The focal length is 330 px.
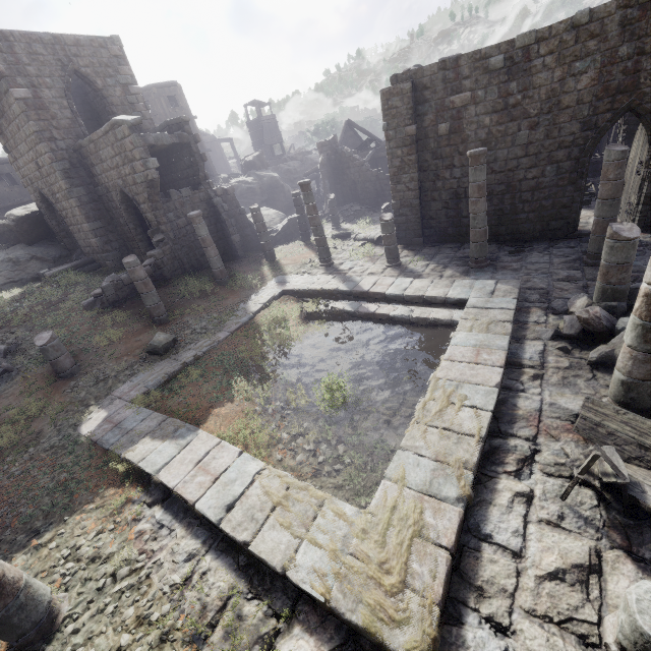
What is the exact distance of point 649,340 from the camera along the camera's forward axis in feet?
15.2

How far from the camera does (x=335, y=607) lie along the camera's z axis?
3.99 metres

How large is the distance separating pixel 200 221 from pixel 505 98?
12.5 m

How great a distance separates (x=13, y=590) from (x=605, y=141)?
3347 centimetres

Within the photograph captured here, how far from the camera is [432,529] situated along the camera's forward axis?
4.54 metres

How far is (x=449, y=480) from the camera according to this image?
16.7 ft

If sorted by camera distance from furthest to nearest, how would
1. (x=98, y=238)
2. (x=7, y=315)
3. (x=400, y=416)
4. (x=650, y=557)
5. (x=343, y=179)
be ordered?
(x=343, y=179)
(x=98, y=238)
(x=7, y=315)
(x=400, y=416)
(x=650, y=557)

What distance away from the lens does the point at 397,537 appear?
14.7 feet

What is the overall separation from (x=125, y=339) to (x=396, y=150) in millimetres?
13226

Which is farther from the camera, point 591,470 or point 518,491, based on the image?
point 518,491

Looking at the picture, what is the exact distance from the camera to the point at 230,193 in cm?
1803

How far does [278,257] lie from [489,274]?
1081 cm

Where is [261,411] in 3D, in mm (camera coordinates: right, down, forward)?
(-1590, 2150, 8141)

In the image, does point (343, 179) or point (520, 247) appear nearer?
point (520, 247)

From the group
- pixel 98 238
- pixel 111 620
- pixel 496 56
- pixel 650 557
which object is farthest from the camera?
pixel 98 238

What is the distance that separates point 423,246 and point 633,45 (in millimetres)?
8599

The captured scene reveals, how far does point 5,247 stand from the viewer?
803 inches

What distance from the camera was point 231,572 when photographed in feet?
16.0

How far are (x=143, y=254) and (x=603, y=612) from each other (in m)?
20.2

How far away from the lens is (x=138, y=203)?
15289 millimetres

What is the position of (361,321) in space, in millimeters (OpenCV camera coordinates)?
(1229, -121, 11078)

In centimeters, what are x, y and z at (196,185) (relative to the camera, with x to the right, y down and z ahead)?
(-681, -740, 1722)

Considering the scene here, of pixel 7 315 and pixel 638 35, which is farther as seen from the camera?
pixel 7 315
